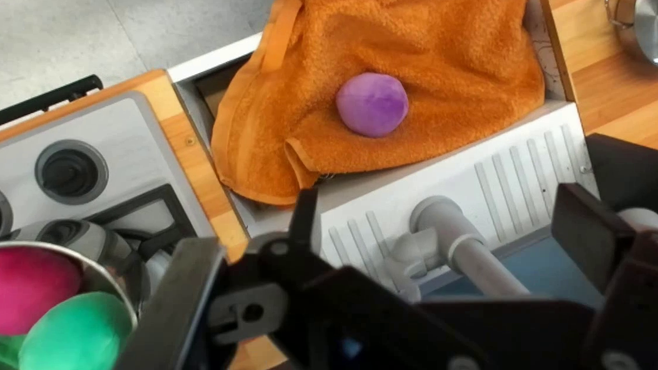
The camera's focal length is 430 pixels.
**Not the length, the width: how wide is the purple ball at (374,103)? No need to be exact.**
It's about 64 mm across.

**From where this photo was taken, how far away is the purple ball at (374,103)? No need to be exact.**
390 mm.

